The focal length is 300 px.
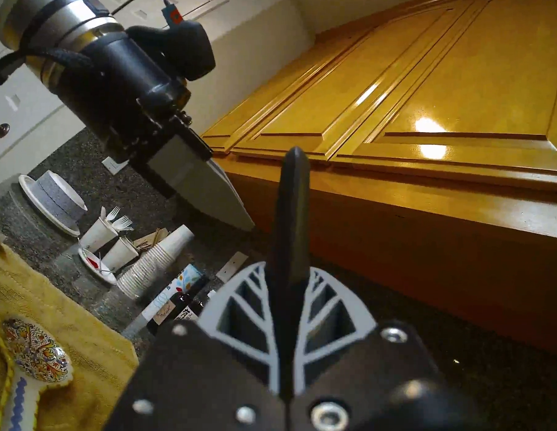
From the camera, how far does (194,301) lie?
0.818 metres

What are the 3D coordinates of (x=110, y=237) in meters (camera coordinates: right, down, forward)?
(-0.559, 0.077, 0.973)

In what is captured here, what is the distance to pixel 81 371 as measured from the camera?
1.206ft

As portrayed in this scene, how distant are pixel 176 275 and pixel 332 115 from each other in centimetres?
76.4

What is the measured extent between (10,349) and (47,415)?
7.9 cm

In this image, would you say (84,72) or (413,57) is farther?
(413,57)

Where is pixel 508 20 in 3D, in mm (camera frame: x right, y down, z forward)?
(568, -473, 586)

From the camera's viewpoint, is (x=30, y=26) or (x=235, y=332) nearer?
(x=235, y=332)

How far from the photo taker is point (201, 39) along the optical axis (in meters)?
0.208

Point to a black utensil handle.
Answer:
[291,211]

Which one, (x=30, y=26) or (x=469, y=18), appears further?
(x=469, y=18)

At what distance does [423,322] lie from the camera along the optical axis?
1.799 ft

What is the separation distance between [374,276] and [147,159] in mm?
584

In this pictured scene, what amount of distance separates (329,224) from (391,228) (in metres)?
0.171

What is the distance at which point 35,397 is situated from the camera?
23.4 cm

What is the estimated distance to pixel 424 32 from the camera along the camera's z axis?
31.82 inches

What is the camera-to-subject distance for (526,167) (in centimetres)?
30.4

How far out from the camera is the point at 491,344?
0.454 m
